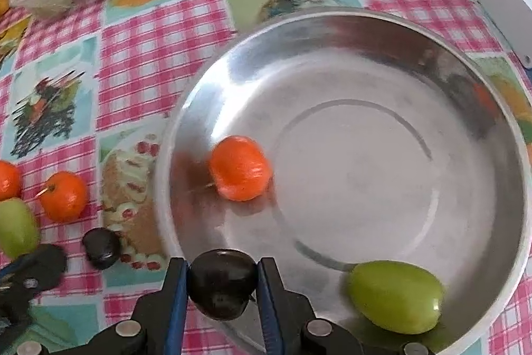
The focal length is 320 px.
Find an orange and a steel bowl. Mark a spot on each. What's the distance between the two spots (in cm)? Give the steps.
Orange: pixel (239, 168), depth ≈ 17.1 cm
Steel bowl: pixel (397, 153), depth ≈ 18.3 cm
Gap across the image ≈ 10.3 cm
Depth gap = 18.3 - 17.1 = 1.2 cm
Distance = √(gap across the image² + depth gap²) = √(10.3² + 1.2²) = 10.4 cm
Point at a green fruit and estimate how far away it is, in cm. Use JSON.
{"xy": [400, 297], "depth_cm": 13.1}
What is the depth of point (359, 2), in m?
0.225
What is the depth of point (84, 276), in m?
0.205
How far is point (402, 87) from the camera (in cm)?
19.2
